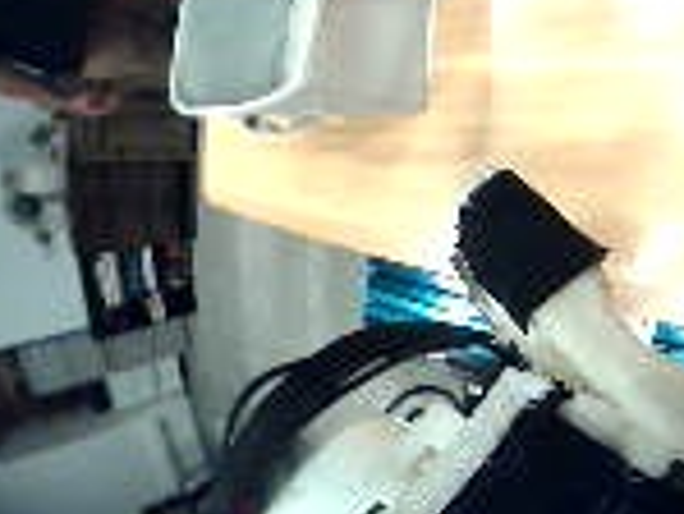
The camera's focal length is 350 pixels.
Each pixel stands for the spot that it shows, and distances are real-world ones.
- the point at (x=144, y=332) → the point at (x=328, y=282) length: 1.87 meters
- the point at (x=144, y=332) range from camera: 2.61 meters
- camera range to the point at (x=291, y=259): 1.75 meters
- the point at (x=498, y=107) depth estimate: 0.26 meters
